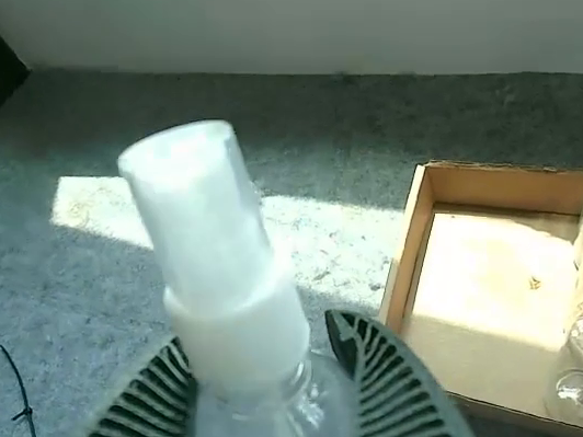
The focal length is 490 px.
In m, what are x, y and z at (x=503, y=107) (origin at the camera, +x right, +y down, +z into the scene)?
(0.167, -0.087, 0.389)

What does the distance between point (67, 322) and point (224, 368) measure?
353 mm

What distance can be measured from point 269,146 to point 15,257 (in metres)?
0.25

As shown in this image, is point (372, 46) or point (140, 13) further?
point (140, 13)

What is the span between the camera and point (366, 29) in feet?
1.49

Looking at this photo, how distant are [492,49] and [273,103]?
7.82 inches

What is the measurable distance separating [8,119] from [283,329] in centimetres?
62.1

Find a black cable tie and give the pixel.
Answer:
(27, 410)

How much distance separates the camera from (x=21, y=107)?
0.60m

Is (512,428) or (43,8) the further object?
(43,8)

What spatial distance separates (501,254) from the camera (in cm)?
32.0

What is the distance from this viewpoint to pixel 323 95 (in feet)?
1.51

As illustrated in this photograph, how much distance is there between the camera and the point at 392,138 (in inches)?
15.96

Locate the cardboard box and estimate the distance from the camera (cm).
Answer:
(420, 241), 32.9 cm

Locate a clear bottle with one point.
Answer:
(240, 427)

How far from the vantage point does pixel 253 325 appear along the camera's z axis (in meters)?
0.09

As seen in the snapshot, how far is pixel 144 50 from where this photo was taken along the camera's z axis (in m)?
0.58

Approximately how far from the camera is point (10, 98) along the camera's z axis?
0.63 metres

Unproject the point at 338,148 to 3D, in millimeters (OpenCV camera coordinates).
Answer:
(39, -59, 417)

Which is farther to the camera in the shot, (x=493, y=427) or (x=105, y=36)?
(x=105, y=36)
